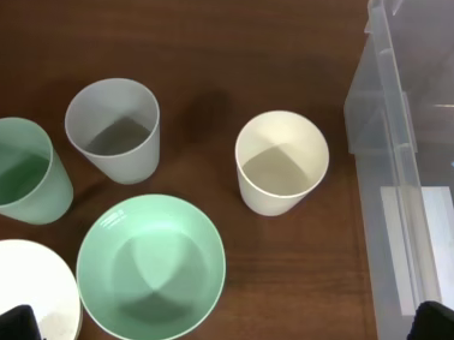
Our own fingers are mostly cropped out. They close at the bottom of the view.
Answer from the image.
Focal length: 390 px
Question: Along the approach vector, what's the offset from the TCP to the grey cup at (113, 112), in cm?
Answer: 29.1 cm

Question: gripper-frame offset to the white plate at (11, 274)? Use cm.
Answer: 18.8 cm to the left; 14.1 cm down; 19.5 cm forward

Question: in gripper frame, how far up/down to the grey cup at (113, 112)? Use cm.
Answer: 2.6 cm down

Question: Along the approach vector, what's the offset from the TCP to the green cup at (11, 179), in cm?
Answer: 25.8 cm

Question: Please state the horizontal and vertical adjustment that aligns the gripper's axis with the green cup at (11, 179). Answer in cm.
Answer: 20.5 cm to the left; 8.1 cm down

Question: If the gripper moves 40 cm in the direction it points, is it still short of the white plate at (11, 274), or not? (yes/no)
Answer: no

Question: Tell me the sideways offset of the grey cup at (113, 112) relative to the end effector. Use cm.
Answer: 11.1 cm to the left

